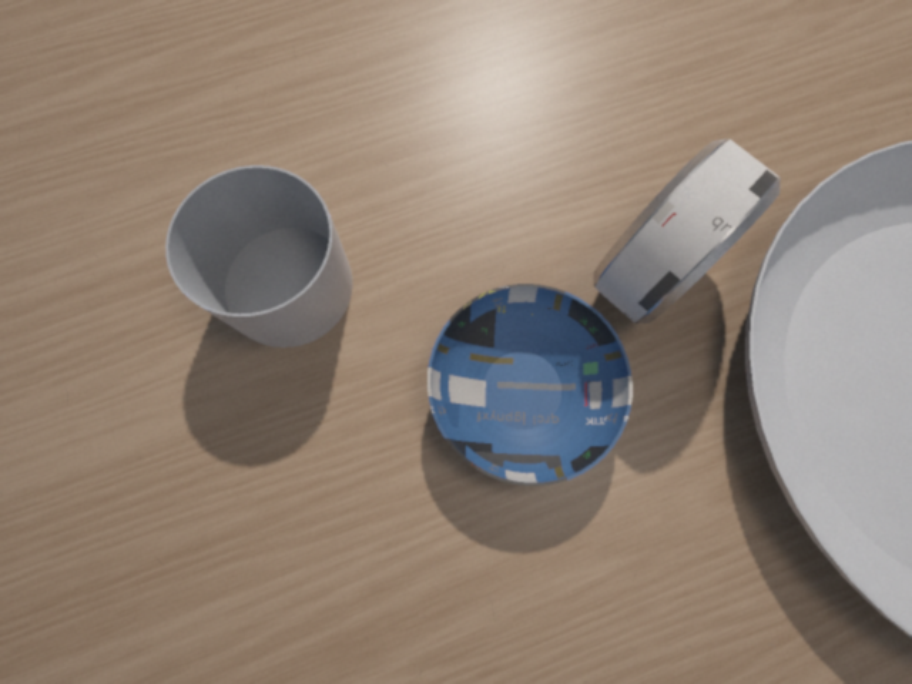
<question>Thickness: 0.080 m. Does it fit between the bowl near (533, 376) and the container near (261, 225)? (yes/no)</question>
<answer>no</answer>
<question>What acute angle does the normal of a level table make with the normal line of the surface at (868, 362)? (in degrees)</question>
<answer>0°</answer>
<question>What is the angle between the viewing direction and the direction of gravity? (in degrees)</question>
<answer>15°</answer>
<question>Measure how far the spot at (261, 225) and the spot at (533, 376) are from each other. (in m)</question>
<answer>0.164 m</answer>
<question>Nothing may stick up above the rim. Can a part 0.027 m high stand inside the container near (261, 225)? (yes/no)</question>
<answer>yes</answer>
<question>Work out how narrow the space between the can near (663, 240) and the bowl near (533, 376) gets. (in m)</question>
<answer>0.008 m</answer>
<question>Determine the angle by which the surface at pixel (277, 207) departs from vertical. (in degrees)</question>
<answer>2°</answer>
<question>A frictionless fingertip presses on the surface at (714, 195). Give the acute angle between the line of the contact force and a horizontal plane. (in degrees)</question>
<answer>82°</answer>
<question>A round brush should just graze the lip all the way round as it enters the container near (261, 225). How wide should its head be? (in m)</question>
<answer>0.069 m</answer>
